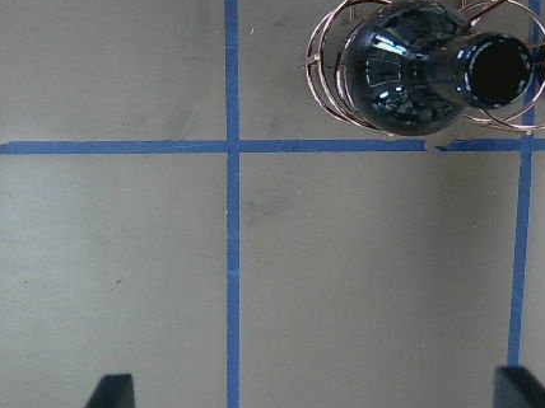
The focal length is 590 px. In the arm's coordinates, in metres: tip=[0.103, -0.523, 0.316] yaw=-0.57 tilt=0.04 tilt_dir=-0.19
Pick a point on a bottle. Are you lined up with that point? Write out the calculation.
Bottle: pixel (414, 65)
Where the gripper would land: (267, 209)
Error right in the picture ≈ 0.064 m
Error up in the picture ≈ 0.097 m
Picture right, in the arm's axes = (cos(yaw), sin(yaw)) = (cos(-0.57), sin(-0.57)) = (0.842, -0.540)
Picture up, in the arm's axes = (-sin(yaw), cos(yaw)) = (0.540, 0.842)
Move = error right × picture right + error up × picture up = 0.064 × (0.842, -0.540) + 0.097 × (0.540, 0.842) = (0.106, 0.047) m
New position = tip + move = (0.103, -0.523) + (0.106, 0.047) = (0.209, -0.476) m
Length of the move = √(0.106² + 0.047²) = 0.116 m
Lined up (within 0.02 m)? 0.116 ≥ 0.02, so no
